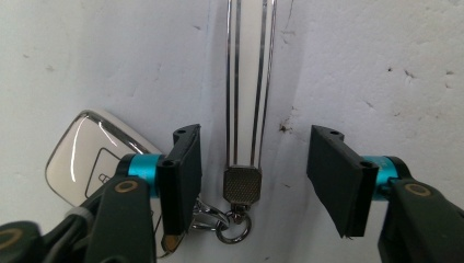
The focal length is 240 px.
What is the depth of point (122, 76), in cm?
10.5
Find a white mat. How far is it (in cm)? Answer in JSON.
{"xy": [384, 66], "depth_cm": 10.0}
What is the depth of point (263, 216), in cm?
10.9
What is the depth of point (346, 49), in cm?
10.0
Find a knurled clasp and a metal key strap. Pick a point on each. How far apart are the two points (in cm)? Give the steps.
Knurled clasp: at (241, 184), depth ~ 10.0 cm
Metal key strap: at (248, 82), depth ~ 10.3 cm
Difference in the image plane ~ 4.4 cm
Depth difference = 10.3 - 10.0 = 0.3 cm
Distance = sqrt(difference in the image plane**2 + depth difference**2) = sqrt(4.4**2 + 0.3**2) = 4.4 cm
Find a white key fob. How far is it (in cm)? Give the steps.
Pixel: (93, 157)
Edge pixels: (46, 180), (129, 127)
Apparent size = sqrt((129 - 46)**2 + (180 - 127)**2) = 98 px
True size ~ 3.9 cm
Distance = focal length * true size / apparent size = 240 * 3.9 / 98 = 9.6 cm
